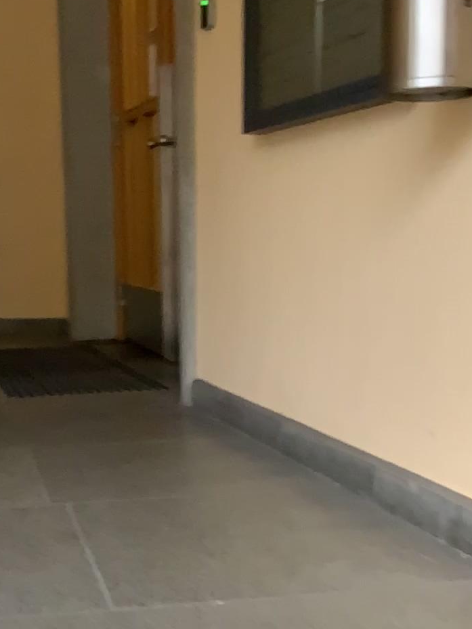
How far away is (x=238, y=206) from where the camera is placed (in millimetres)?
3566

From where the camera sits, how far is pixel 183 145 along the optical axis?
381cm

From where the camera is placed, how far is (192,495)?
255 cm

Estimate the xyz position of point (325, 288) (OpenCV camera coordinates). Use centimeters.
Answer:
(23, -7, 282)

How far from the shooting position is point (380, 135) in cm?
250

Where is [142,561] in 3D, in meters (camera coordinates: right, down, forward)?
(-0.18, 0.47, 2.03)

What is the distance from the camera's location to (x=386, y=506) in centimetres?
238

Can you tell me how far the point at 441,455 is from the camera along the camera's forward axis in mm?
2249

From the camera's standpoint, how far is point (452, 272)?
220 centimetres

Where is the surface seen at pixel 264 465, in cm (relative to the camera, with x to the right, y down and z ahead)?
(8, 41, 291)

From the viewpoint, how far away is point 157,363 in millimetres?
4971

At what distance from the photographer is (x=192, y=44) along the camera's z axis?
375 centimetres
